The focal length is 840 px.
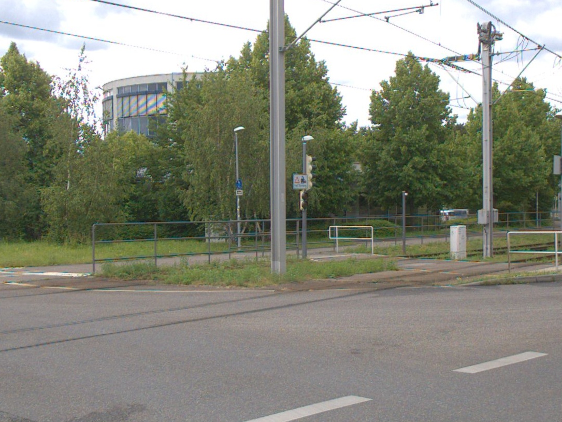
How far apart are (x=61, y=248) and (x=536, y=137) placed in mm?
37057

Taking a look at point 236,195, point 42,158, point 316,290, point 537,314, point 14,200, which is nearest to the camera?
point 537,314

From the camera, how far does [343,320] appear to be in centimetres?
1222

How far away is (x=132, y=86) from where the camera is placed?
69.3m

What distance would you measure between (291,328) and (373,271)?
1120 cm

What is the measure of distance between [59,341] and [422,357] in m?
4.73

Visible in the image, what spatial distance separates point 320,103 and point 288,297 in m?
26.2

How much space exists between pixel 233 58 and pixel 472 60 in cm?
2052

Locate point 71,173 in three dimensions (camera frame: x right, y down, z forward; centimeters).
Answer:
(-884, -152, 3534)

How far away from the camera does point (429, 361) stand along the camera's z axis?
29.0 feet

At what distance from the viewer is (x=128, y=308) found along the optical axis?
48.4 ft

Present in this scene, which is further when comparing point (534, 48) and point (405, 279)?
point (534, 48)

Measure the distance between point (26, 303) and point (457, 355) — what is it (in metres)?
9.70

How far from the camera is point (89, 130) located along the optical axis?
36089 millimetres

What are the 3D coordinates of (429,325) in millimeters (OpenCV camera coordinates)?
(2075, 1519, 11682)

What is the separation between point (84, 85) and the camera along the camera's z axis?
35720 millimetres

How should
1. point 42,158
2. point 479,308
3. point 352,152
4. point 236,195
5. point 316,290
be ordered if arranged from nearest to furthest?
1. point 479,308
2. point 316,290
3. point 236,195
4. point 352,152
5. point 42,158

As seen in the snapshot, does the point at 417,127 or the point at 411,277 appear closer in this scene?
the point at 411,277

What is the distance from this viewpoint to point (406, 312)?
13124mm

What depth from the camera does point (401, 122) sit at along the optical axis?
5116 centimetres

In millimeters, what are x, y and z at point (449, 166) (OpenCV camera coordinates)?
(10419, -2626, 51563)

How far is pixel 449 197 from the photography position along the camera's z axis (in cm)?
5269

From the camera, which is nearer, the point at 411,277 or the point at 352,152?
the point at 411,277
